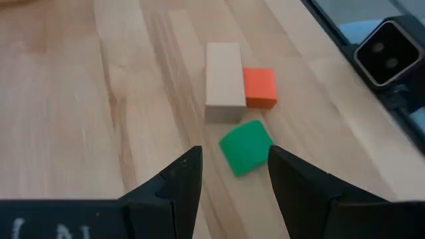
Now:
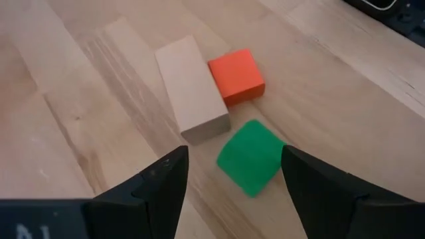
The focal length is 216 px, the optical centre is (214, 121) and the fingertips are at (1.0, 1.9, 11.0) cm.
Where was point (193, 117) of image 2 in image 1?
[220, 98]
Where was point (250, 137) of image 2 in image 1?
[250, 132]
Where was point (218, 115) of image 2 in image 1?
[238, 104]
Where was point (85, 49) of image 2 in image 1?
[147, 19]
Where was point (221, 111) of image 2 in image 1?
[241, 103]
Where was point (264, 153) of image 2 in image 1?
[256, 147]
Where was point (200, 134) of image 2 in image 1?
[217, 115]
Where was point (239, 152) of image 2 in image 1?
[238, 141]
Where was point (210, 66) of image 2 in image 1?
[244, 70]
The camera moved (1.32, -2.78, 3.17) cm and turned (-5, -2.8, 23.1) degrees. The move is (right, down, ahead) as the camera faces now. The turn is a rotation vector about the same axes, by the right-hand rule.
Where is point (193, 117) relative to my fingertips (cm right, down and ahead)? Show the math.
Match in image 1: (220, 98)
Lens distortion: small
Without the rotation = (220, 98) rotated by (5, 2.8, -23.1) degrees = (217, 77)
Shift in y = 77 - 117 = -40 px
Pixels from centre = 77 - 121 = -44 px
Depth = (focal length * move down - pixels from centre * move ahead) / shift = (216 * (-2.78) - (-44) * 3.17) / (-40) = (-600.48 - (-139.48)) / (-40) = -461 / (-40) = 11.5 cm
Right of the camera = (x - centre x) * depth / focal length = (193 - 214) * 11.5 / 216 = -1.1 cm
Down from the camera = (y - centre y) * depth / focal length = (117 - 121) * 11.5 / 216 = -0.2 cm
From the fingertips = (right, down, depth) - fingertips = (-1.1, -0.2, 11.5) - (1.0, 1.9, 11.0) = (-2.1, -2.1, 0.5) cm
Is that point where the fingertips would close? maybe
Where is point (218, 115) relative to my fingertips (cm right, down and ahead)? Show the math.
Match in image 1: (238, 104)
Lens distortion: small
Without the rotation = (238, 104) rotated by (5, 2.8, -23.1) degrees = (236, 75)
Shift in y = 75 - 115 = -40 px
Pixels from centre = 75 - 121 = -46 px
Depth = (focal length * move down - pixels from centre * move ahead) / shift = (216 * (-2.78) - (-46) * 3.17) / (-40) = (-600.48 - (-145.82)) / (-40) = -454.66 / (-40) = 11.4 cm
Right of the camera = (x - centre x) * depth / focal length = (218 - 214) * 11.4 / 216 = 0.2 cm
Down from the camera = (y - centre y) * depth / focal length = (115 - 121) * 11.4 / 216 = -0.3 cm
From the fingertips = (right, down, depth) - fingertips = (0.2, -0.3, 11.4) - (1.0, 1.9, 11.0) = (-0.8, -2.2, 0.4) cm
Is that point where the fingertips would close? no
